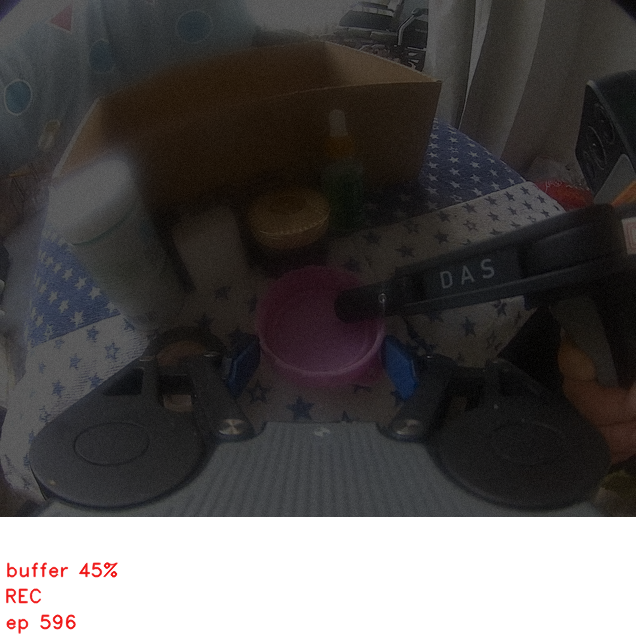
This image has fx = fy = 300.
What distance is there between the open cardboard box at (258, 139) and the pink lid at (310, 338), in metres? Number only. 0.141
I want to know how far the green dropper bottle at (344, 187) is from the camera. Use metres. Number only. 0.230
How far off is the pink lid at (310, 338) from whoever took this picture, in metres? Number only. 0.167
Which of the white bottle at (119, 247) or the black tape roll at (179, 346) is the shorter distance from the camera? white bottle
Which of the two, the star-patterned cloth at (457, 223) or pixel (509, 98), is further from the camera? pixel (509, 98)
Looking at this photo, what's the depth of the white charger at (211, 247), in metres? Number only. 0.197
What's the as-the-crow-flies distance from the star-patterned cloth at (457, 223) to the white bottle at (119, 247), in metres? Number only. 0.288
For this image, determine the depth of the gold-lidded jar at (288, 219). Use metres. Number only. 0.203
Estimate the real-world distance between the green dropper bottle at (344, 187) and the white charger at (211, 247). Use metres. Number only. 0.112
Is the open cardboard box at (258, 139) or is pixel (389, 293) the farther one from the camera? open cardboard box at (258, 139)
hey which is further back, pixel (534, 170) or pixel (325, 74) pixel (534, 170)
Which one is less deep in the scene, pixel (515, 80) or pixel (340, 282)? pixel (340, 282)
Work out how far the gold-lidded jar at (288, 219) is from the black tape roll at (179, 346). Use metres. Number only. 0.116
